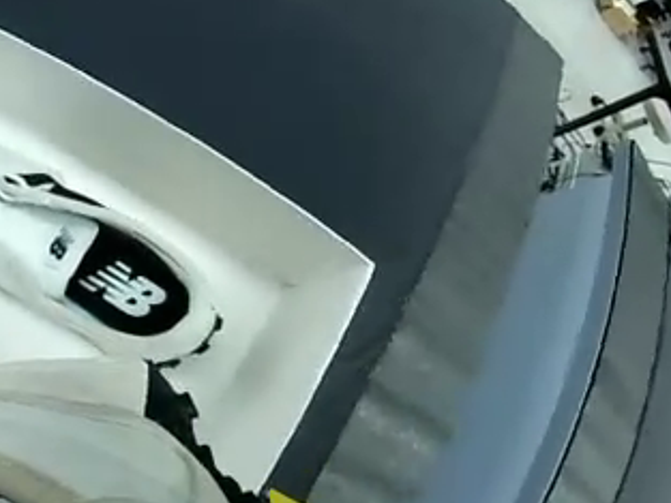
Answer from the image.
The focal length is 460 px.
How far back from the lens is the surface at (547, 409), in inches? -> The surface at (547, 409) sits about 25.0 inches away.
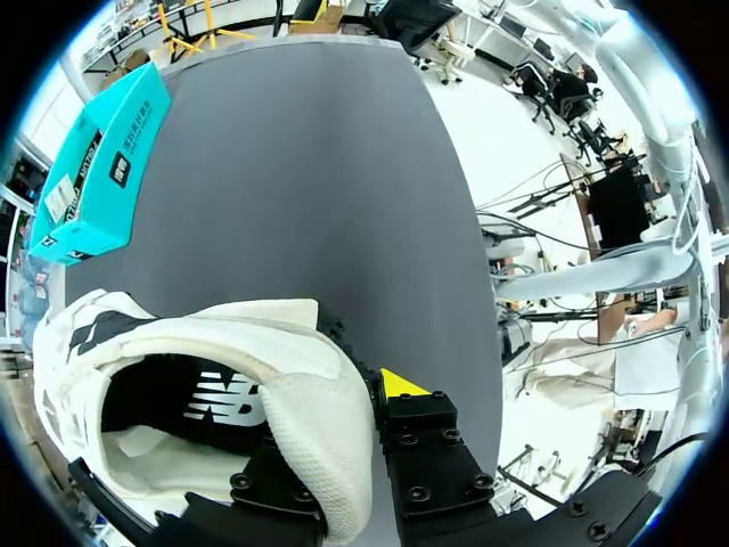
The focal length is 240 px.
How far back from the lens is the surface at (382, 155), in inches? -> The surface at (382, 155) sits about 16.1 inches away.
